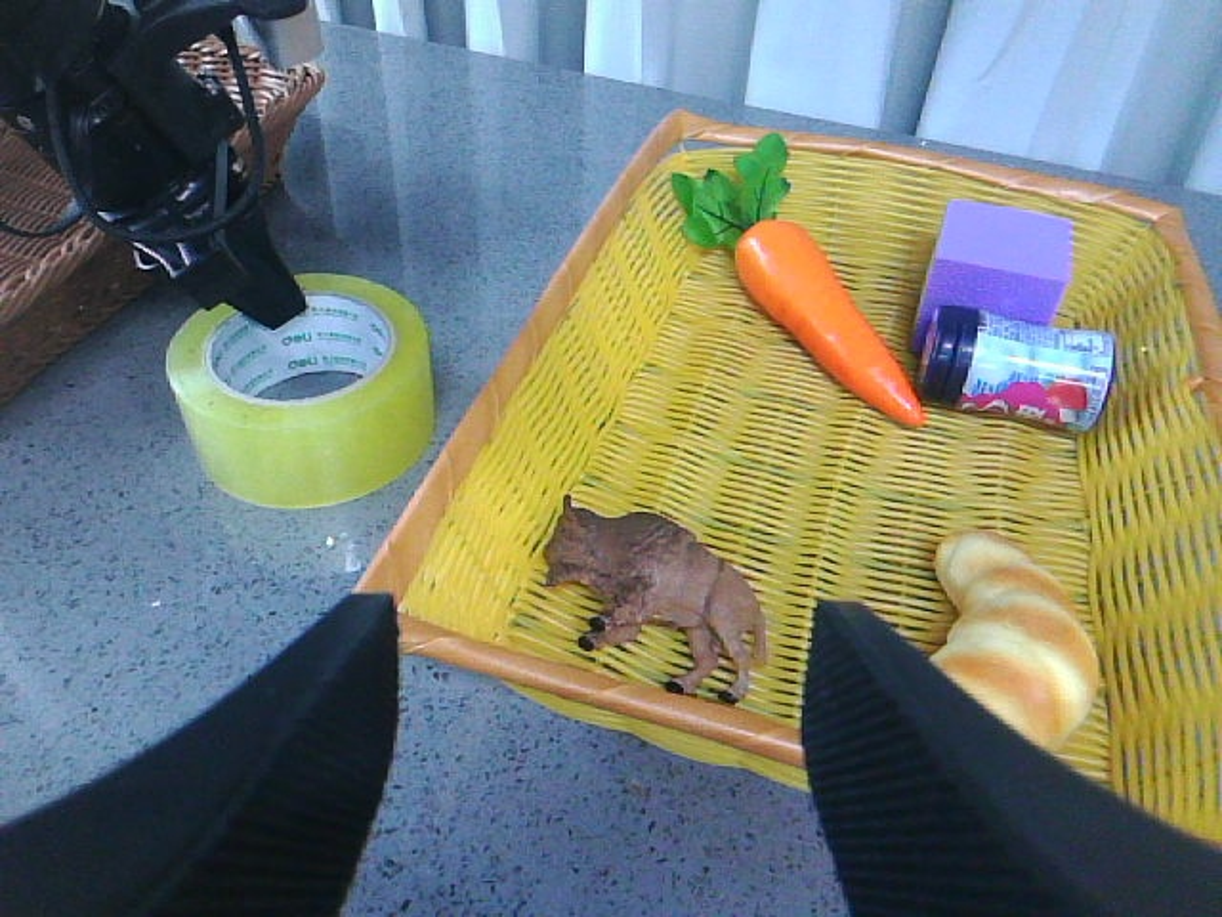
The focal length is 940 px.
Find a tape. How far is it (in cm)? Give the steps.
Position in the image: (316, 449)
Opposite edges: (189, 436), (428, 350)
Size in pixels = √((428 − 189)² + (436 − 350)²) = 254 px
Physical size ≈ 10.7 cm
Distance from the camera = focal length × physical size / size in pixels = 940 × 10.7 / 254 = 39.6 cm
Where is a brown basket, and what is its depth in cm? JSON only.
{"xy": [65, 281], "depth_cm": 44.4}
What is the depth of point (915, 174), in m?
0.53
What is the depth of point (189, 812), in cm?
6.8
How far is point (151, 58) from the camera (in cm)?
32.1
